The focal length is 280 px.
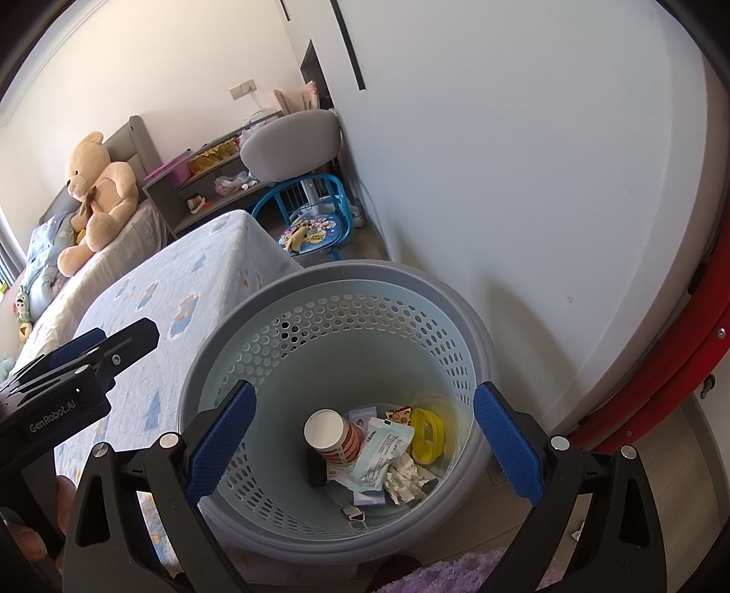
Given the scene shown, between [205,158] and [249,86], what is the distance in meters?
0.572

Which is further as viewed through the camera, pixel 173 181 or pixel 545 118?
pixel 173 181

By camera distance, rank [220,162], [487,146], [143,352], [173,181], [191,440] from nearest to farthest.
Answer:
[191,440], [143,352], [487,146], [173,181], [220,162]

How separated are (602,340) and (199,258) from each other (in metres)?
0.592

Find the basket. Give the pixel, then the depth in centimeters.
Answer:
[256,315], 27.9 centimeters

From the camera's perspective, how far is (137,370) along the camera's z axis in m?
0.295

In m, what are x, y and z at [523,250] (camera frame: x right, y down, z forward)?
(0.132, -0.047, 0.206)

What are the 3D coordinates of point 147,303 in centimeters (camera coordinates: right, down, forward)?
(-42.2, -0.5, 42.1)

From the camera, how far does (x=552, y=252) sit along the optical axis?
0.168 m

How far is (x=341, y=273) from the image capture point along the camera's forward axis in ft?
0.921

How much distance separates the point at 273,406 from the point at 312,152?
86.5cm

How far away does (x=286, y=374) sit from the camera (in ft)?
1.076

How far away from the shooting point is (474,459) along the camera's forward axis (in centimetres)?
12.7

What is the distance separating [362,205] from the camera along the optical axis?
109.6 cm

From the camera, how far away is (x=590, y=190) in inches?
4.33

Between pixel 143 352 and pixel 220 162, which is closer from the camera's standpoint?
pixel 143 352

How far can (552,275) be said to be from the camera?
177mm

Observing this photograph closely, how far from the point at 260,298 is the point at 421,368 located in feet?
0.642
